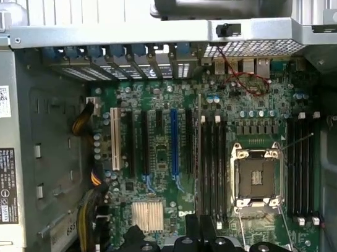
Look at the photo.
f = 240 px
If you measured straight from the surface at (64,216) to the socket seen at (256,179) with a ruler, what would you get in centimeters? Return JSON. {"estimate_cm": 25.4}
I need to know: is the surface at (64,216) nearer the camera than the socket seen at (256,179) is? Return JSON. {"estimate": true}
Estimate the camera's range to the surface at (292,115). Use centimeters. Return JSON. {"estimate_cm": 33.7}
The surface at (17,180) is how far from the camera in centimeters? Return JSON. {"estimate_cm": 20.6}
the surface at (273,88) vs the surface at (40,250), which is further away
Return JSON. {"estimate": "surface at (273,88)"}
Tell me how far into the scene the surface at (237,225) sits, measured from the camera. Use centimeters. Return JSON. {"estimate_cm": 34.7}
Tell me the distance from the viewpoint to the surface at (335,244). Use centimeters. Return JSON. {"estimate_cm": 30.8}
